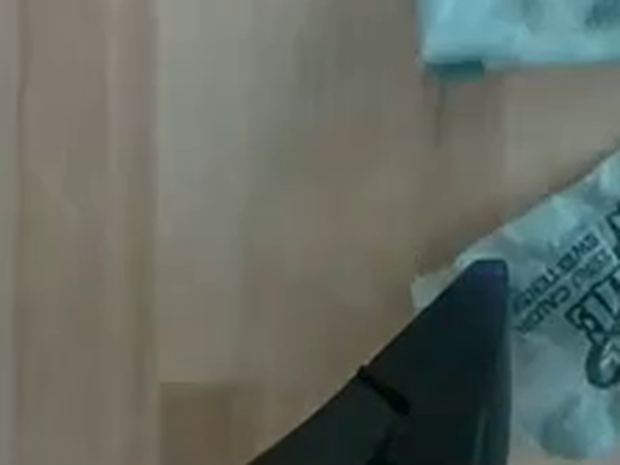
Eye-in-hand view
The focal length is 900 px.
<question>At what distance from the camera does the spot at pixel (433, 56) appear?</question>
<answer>That's 11.0 centimetres.</answer>
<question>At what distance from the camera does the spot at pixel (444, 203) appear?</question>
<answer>That's 11.4 centimetres.</answer>
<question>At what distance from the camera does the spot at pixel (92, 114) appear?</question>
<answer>That's 11.9 centimetres.</answer>
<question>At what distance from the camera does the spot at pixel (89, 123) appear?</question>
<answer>That's 11.9 centimetres.</answer>
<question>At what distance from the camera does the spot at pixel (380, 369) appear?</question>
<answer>That's 7.8 centimetres.</answer>
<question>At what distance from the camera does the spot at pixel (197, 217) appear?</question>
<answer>That's 11.8 centimetres.</answer>
